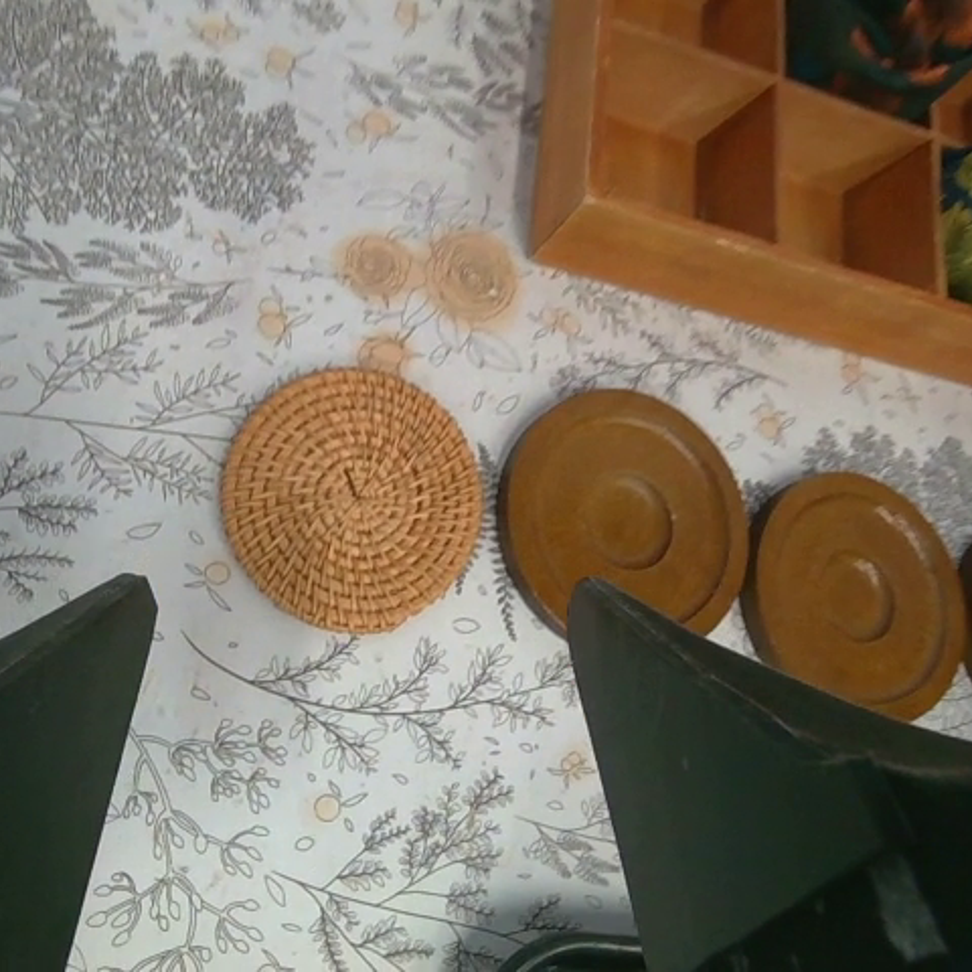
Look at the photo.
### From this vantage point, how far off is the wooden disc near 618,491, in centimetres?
32.1 cm.

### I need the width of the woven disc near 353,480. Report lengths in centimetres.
9.7 cm.

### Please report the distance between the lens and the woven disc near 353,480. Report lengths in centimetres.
29.1 cm.

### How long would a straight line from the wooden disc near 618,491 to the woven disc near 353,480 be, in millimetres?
111 mm.

